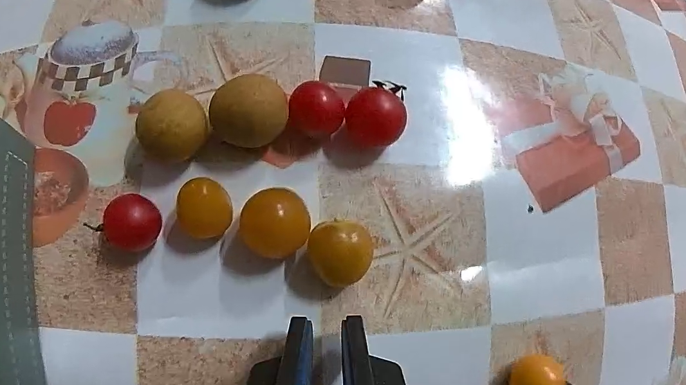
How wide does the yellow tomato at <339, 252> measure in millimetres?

About 22 mm

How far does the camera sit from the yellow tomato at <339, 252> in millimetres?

About 125 mm

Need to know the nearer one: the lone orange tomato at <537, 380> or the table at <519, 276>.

The lone orange tomato

